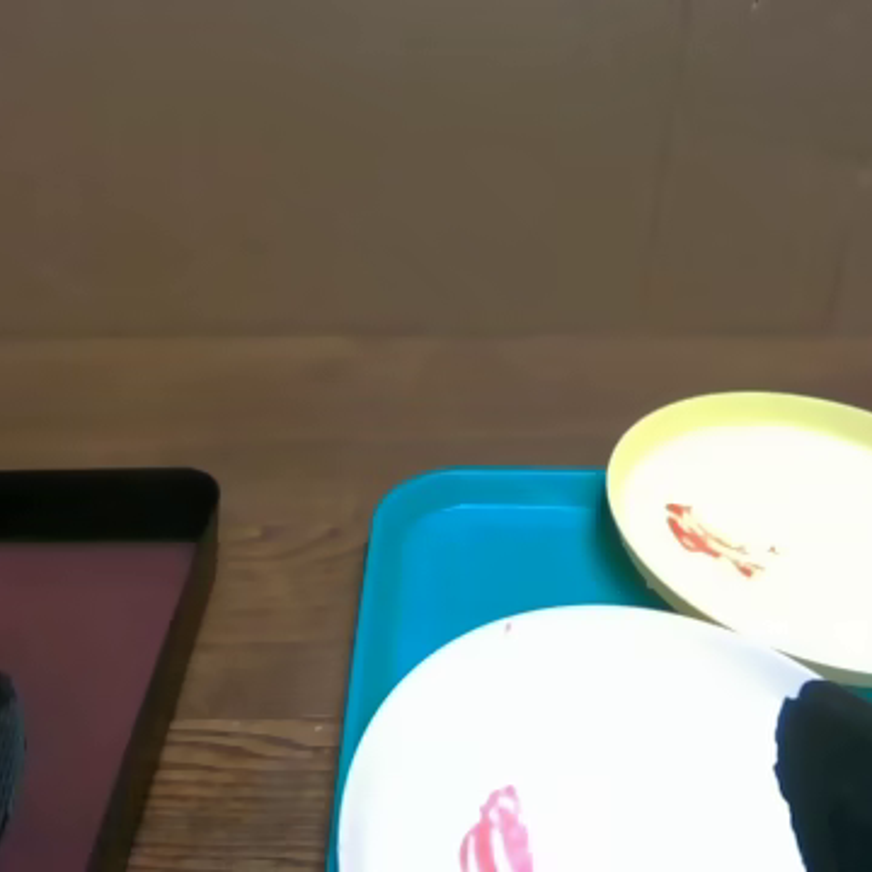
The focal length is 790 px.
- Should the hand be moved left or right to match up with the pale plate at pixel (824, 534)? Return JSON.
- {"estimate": "right"}
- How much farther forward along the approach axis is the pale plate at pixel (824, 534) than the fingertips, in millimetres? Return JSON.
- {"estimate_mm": 245}
